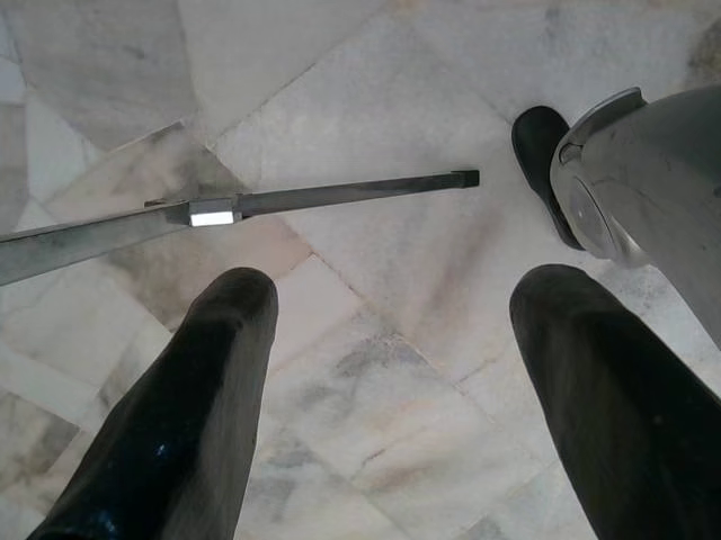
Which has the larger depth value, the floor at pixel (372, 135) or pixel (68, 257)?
The floor at pixel (372, 135).
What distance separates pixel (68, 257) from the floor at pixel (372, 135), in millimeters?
446 mm.
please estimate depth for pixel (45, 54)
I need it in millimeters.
701 mm.
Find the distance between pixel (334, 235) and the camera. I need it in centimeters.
65.8 cm.
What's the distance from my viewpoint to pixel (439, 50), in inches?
22.3 in.
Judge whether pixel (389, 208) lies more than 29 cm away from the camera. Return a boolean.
True
